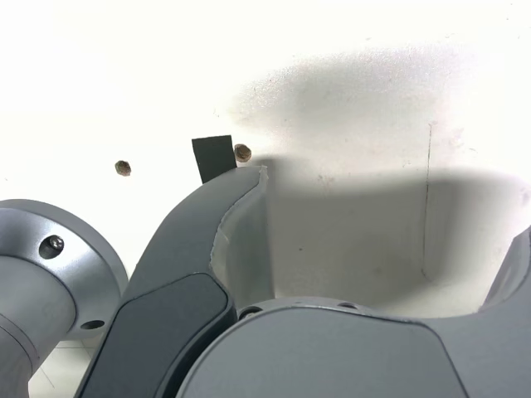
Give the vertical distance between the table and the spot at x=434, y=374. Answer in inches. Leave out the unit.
4.6

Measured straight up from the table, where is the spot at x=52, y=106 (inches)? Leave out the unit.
0.0

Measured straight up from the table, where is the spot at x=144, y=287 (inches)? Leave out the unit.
3.8

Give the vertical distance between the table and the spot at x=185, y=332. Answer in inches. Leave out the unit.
4.2

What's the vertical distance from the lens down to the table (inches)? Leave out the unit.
5.9

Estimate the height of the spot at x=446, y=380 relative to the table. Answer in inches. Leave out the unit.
4.6

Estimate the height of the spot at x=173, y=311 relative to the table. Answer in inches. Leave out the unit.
4.0

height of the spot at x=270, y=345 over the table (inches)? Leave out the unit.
4.4

